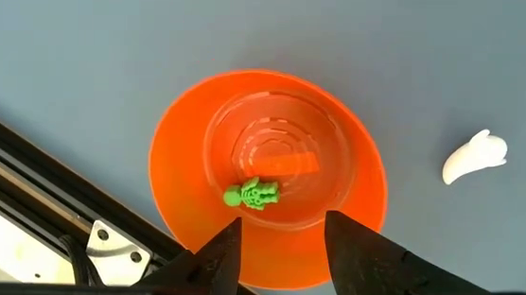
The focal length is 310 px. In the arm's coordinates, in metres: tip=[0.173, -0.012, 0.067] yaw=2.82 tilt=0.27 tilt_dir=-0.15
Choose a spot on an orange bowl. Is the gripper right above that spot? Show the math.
Orange bowl: pixel (269, 175)
Where the gripper would land: (301, 156)
Offset right in the image ≈ -0.018 m
Offset up in the image ≈ -0.015 m
Image right, in the arm's axes = (cos(yaw), sin(yaw)) = (cos(2.82), sin(2.82)) = (-0.949, 0.316)
Image up, in the arm's axes = (-sin(yaw), cos(yaw)) = (-0.316, -0.949)
Move = offset right * image right + offset up * image up = -0.018 * (-0.949, 0.316) + (-0.015) * (-0.316, -0.949) = (0.022, 0.009) m
Target = tip + move = (0.173, -0.012) + (0.022, 0.009) = (0.195, -0.003) m
Length of the move = sqrt(0.022^2 + 0.009^2) = 0.024 m
Lined up (within 0.02 m)? 0.024 >= 0.02, so no
